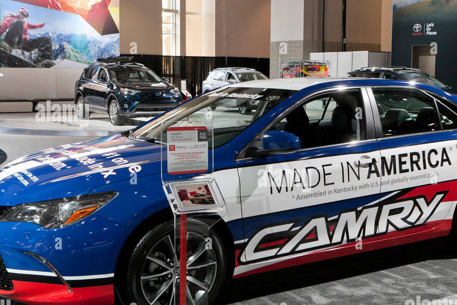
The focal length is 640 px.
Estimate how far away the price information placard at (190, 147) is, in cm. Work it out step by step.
Endpoints: (188, 125), (188, 173)
Real span ≈ 27.1 cm
Span in pixels = 173 - 125 = 48 px
Depth = focal length × real span / span in pixels = 640 × 27.1 / 48 = 361.3 cm
